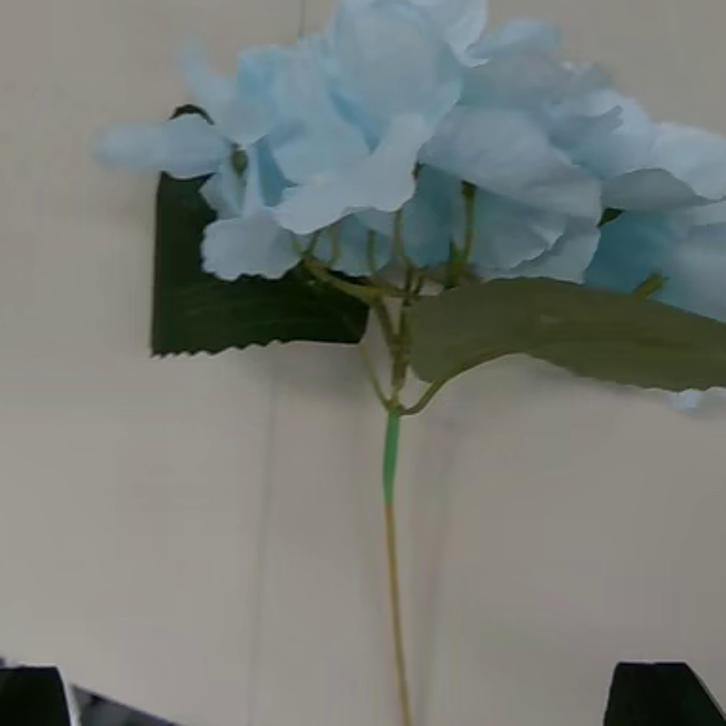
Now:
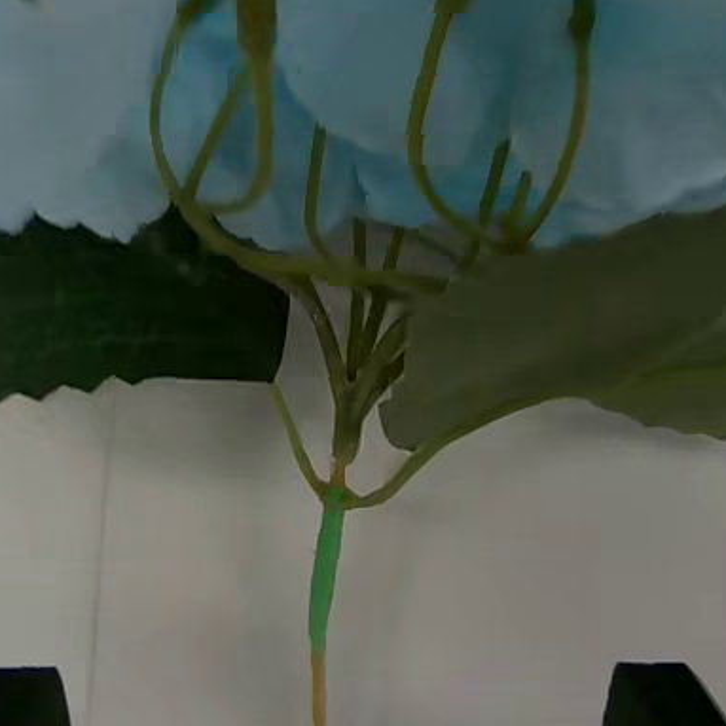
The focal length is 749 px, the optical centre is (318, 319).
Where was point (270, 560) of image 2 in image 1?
[360, 444]
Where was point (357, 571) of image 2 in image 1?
[409, 453]
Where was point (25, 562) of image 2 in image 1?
[225, 440]
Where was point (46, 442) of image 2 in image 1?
[237, 372]
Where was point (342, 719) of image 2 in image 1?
[403, 542]
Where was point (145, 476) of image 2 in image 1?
[290, 393]
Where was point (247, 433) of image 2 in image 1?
[346, 370]
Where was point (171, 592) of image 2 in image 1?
[305, 461]
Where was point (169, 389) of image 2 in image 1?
[304, 345]
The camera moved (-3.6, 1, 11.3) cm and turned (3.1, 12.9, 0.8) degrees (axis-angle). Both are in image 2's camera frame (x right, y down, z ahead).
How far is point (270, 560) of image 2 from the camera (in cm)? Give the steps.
Same point in image 1: (360, 444)
Lens distortion: small
Corrected for the turn = (360, 444) rotated by (-3.1, -12.9, -0.8) degrees = (192, 489)
Shift in x = 192 - 270 = -78 px
Pixels from centre = 192 - 318 = -126 px
Depth = (focal length * move right - pixels from centre * move ahead) / shift = (749 * (-3.6) - (-126) * 11.3) / (-78) = (-2696.4 - (-1423.8)) / (-78) = -1272.6 / (-78) = 16.3 cm
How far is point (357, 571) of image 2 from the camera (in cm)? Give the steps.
Same point in image 1: (409, 453)
Lens distortion: small
Corrected for the turn = (409, 453) rotated by (-3.1, -12.9, -0.8) degrees = (242, 495)
Shift in x = 242 - 357 = -115 px
Pixels from centre = 242 - 318 = -76 px
Depth = (focal length * move right - pixels from centre * move ahead) / shift = (749 * (-3.6) - (-76) * 11.3) / (-115) = (-2696.4 - (-858.8)) / (-115) = -1837.6 / (-115) = 16.0 cm
